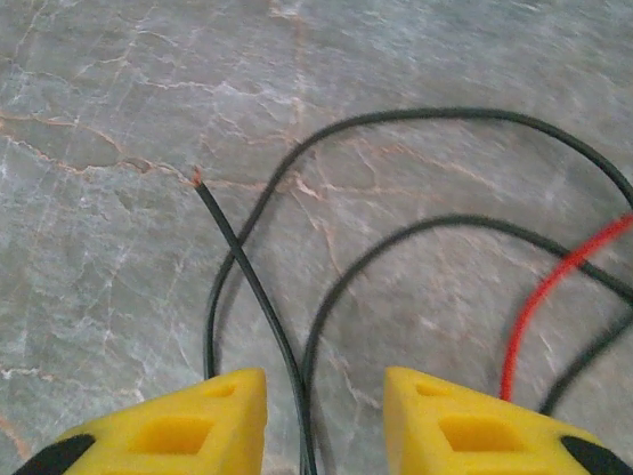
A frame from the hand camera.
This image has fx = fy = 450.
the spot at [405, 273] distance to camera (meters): 0.148
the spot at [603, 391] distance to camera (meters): 0.136
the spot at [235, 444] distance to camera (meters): 0.068
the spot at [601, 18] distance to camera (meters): 0.152
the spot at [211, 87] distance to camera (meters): 0.166
